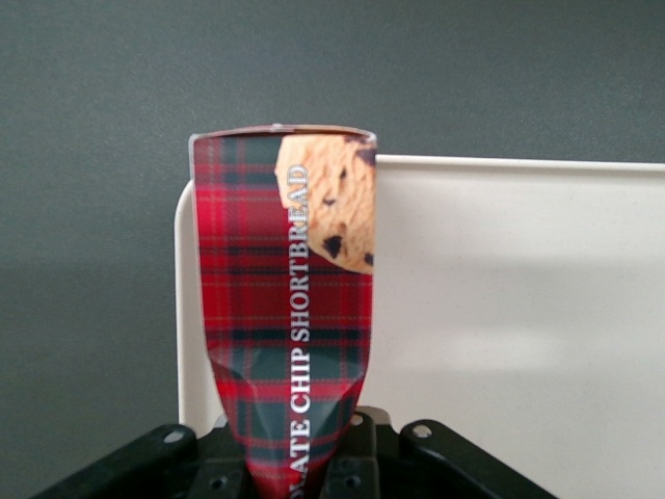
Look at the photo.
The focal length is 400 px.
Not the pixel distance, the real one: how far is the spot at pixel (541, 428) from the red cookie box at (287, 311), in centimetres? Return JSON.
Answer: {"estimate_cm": 17.8}
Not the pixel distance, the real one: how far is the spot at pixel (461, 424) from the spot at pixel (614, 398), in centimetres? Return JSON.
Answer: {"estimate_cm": 7.7}
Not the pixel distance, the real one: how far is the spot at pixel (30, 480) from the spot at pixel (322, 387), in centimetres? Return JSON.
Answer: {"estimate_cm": 21.2}
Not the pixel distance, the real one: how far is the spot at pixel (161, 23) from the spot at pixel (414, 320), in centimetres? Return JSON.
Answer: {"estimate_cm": 18.0}
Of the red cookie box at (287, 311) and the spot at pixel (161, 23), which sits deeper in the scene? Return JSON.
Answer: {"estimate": "spot at pixel (161, 23)"}
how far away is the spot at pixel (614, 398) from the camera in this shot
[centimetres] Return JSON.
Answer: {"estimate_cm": 20.0}
